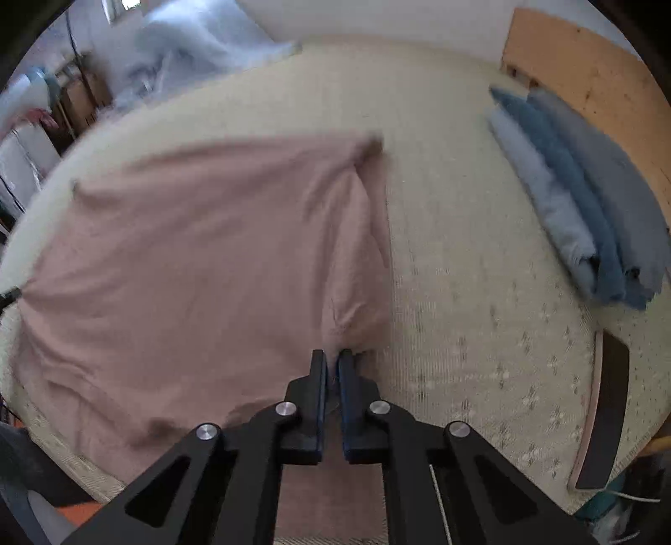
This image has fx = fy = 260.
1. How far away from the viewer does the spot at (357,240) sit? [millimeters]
195 mm
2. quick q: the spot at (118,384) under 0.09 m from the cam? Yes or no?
no
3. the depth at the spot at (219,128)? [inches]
12.6 in
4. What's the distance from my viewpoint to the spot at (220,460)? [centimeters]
5.7 cm
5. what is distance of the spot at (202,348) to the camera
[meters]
0.163 m
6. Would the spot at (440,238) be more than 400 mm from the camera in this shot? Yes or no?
no
